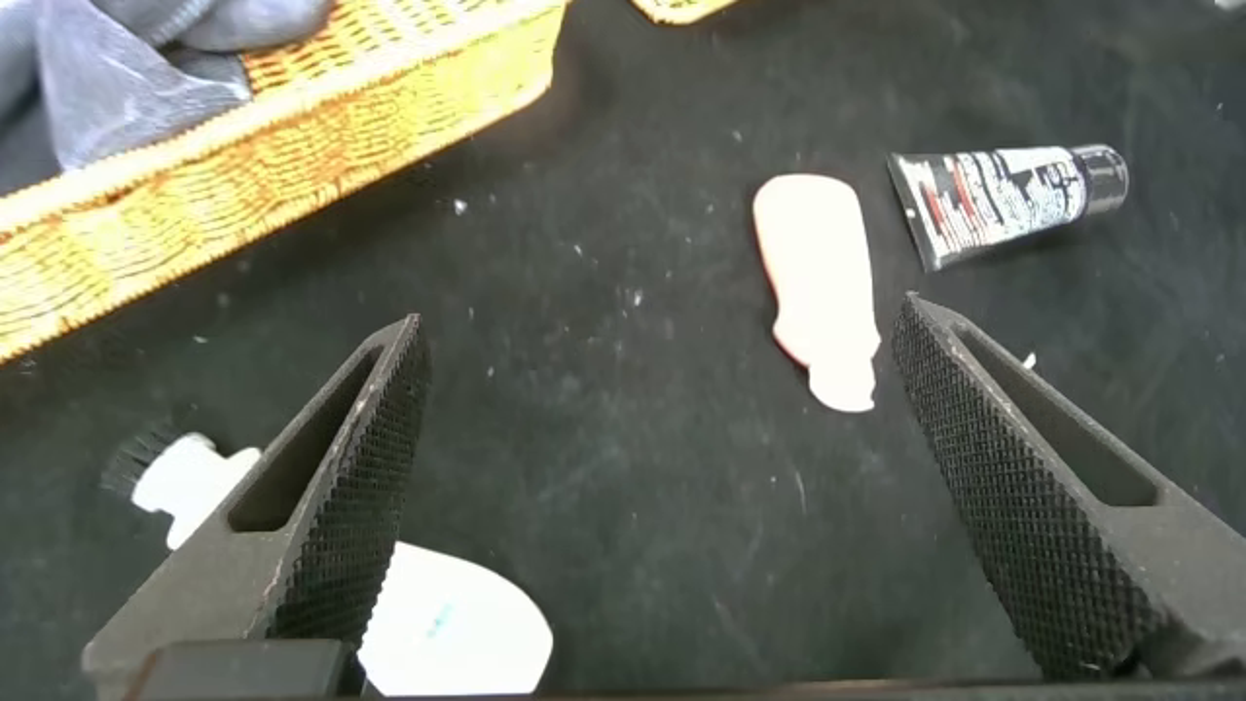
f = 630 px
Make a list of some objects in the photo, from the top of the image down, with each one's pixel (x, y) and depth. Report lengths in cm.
1. gray cloth: [115, 76], 18.1 cm
2. yellow wicker basket: [384, 86], 22.7 cm
3. black and white tube: [958, 207], 35.3 cm
4. white plastic bottle: [810, 228], 30.1 cm
5. white plastic bottle: [442, 624], 19.3 cm

